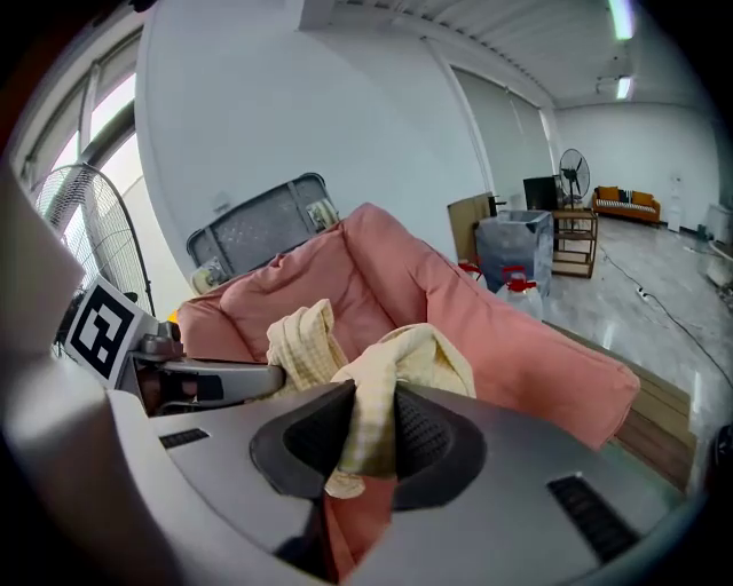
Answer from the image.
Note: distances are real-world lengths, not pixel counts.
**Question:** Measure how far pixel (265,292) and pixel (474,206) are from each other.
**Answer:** approx. 168.7 cm

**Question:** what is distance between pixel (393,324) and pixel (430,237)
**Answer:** approx. 100.7 cm

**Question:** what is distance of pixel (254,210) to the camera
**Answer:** approx. 63.1 cm

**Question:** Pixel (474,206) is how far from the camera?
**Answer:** approx. 130.4 cm

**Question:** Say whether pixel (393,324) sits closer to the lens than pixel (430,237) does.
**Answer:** yes

